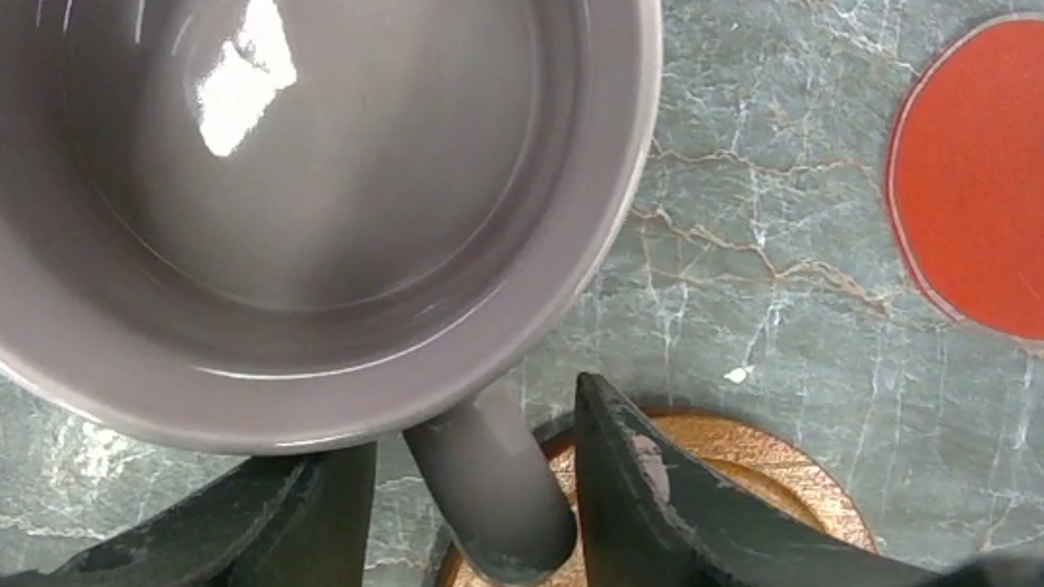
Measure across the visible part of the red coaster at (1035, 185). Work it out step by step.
True size ~ 8.1 cm
Edge pixels: (1031, 15), (1040, 339)
Size in the image = sqrt((1040 - 1031)**2 + (339 - 15)**2) = 324 px
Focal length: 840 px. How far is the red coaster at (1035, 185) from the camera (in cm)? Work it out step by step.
Depth = focal length * true size / size in the image = 840 * 8.1 / 324 = 21.0 cm
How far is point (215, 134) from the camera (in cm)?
13.5
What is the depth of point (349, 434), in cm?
10.5
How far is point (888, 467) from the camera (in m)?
0.21
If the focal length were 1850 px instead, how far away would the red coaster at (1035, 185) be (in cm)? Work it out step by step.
Depth = focal length * true size / size in the image = 1850 * 8.1 / 324 = 46.2 cm
